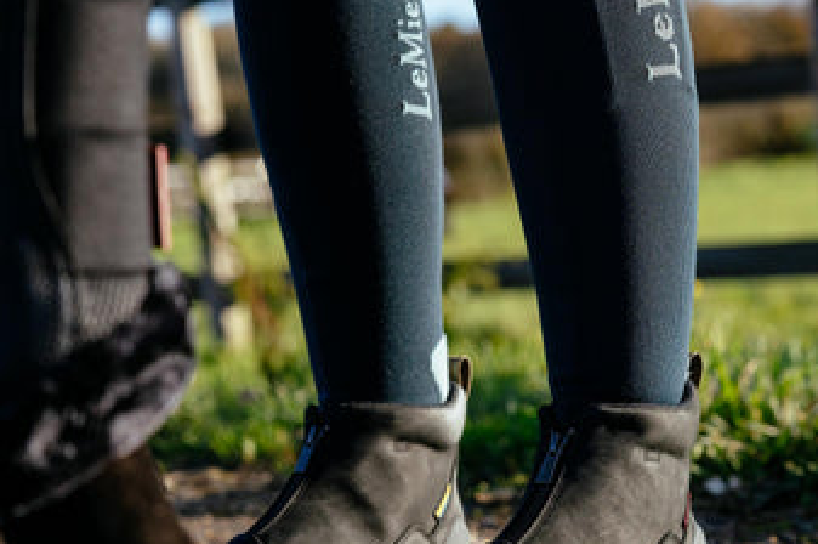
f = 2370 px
From the camera's point of view, which is nearer: the boot zipper seen at (292,482) or the spot at (156,290)?
(a) the spot at (156,290)
(b) the boot zipper seen at (292,482)
(a)
depth of the spot at (659,513)
(a) 11 feet
(b) 3 feet
(c) 2 feet
(d) 6 feet
(d)
What's the depth of the spot at (775,457) in this frame?
(a) 4 feet
(b) 8 feet
(b)
If I'm looking through this camera, how far away is the spot at (377,520)?
(a) 6 feet
(b) 4 feet
(a)
how far away is the boot zipper seen at (292,482) from the spot at (659,513)
1 foot
